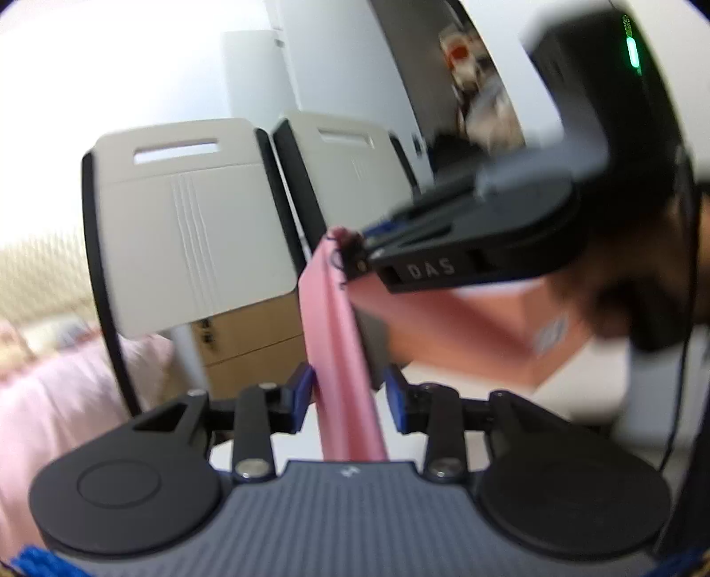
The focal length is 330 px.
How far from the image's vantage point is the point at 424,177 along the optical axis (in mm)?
891

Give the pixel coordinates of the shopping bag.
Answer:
(342, 355)

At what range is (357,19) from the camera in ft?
2.734

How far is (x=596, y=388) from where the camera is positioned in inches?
10.60

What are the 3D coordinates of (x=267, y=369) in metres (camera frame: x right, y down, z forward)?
(-0.261, 0.226, 0.964)

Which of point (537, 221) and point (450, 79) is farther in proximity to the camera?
point (450, 79)

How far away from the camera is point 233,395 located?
0.898 meters

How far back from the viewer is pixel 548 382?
32.8 cm

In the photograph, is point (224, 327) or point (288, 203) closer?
point (288, 203)

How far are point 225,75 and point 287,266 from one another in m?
1.421

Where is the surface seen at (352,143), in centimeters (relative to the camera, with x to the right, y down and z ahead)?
(-0.1, -32.3, 64.1)

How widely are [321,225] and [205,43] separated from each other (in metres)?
1.657

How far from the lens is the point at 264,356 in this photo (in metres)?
0.962

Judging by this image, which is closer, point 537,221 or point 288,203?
point 537,221

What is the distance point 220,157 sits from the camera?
1.622 ft

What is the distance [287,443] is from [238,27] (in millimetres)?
2077

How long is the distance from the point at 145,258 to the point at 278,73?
1507 millimetres

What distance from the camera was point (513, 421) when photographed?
0.245ft
